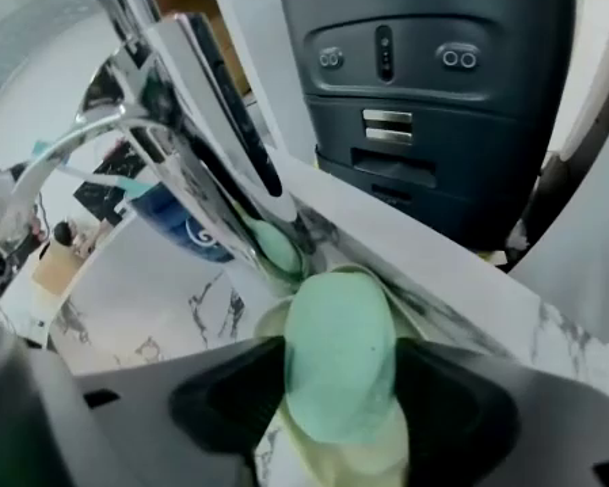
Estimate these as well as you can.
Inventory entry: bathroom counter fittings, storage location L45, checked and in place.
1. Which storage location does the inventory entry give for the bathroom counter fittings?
The storage location given is L45.
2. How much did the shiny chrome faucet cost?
Can't tell from the photo
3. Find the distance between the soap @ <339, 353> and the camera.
89 millimetres.
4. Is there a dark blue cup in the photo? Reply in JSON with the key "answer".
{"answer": "yes"}
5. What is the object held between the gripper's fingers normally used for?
Washing hands or body
